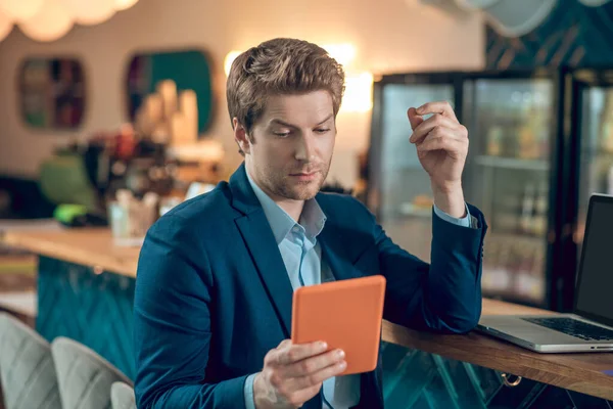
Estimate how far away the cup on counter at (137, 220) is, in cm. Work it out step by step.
Edge pixels: (127, 189), (127, 246)
Physical span ≈ 23.2 cm
Span in the image = 246 − 189 = 57 px
Focal length ≈ 860 px
Depth = focal length × physical span ÷ span in the image = 860 × 23.2 ÷ 57 = 350.0 cm
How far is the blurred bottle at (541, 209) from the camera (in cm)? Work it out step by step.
Edge pixels: (542, 182), (539, 236)
Physical span ≈ 31.7 cm
Span in the image = √((542 − 539)² + (236 − 182)²) = 54 px
Depth = focal length × physical span ÷ span in the image = 860 × 31.7 ÷ 54 = 504.9 cm
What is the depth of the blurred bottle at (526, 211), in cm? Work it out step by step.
Edge pixels: (529, 183), (525, 233)
Physical span ≈ 30.2 cm
Span in the image = √((529 − 525)² + (233 − 183)²) = 50 px
Depth = focal length × physical span ÷ span in the image = 860 × 30.2 ÷ 50 = 519.4 cm
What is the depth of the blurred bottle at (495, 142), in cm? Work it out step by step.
Edge pixels: (495, 125), (494, 156)
Physical span ≈ 18.7 cm
Span in the image = √((495 − 494)² + (156 − 125)²) = 31 px
Depth = focal length × physical span ÷ span in the image = 860 × 18.7 ÷ 31 = 518.8 cm
